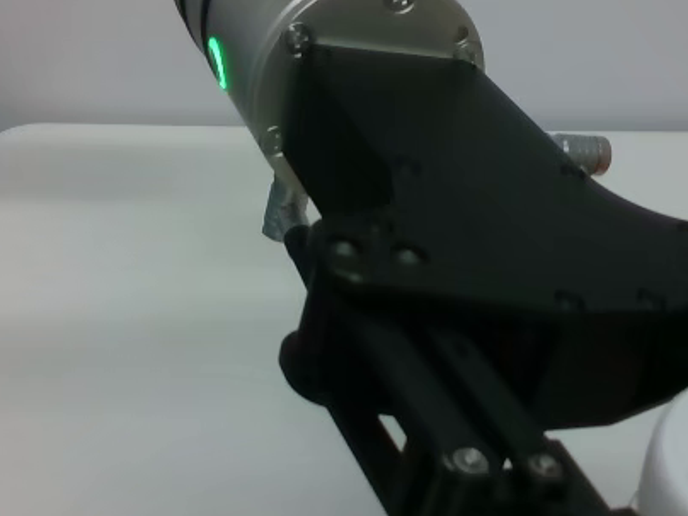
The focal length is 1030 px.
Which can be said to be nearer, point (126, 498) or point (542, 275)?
point (542, 275)

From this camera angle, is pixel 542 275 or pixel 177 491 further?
pixel 177 491

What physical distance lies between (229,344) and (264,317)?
0.098ft

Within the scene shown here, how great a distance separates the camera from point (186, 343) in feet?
1.69

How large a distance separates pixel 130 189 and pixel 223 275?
4.74 inches

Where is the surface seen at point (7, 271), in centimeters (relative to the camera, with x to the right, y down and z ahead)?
(-18.0, 0.8, 56.9)

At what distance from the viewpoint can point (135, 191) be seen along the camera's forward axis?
0.66 m

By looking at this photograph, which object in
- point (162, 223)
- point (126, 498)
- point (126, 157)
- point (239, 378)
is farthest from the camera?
point (126, 157)

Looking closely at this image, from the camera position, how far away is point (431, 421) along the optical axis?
15.3 cm

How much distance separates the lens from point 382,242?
178 mm

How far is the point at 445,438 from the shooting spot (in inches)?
5.91

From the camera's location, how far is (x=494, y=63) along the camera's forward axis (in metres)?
0.75

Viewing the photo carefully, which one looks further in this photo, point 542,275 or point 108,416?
point 108,416

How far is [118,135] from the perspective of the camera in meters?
0.73

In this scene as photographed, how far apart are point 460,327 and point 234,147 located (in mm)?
559

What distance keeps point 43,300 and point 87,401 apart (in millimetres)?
92

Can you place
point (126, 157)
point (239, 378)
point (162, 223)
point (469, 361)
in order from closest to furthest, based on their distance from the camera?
1. point (469, 361)
2. point (239, 378)
3. point (162, 223)
4. point (126, 157)

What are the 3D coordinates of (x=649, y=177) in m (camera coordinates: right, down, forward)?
(0.208, -0.055, 0.695)

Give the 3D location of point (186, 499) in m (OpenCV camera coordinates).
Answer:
(-0.063, 0.098, 0.418)

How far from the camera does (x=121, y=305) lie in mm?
542

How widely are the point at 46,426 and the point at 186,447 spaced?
6.2 centimetres

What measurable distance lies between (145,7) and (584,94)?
0.32m

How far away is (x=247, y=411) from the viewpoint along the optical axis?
468mm
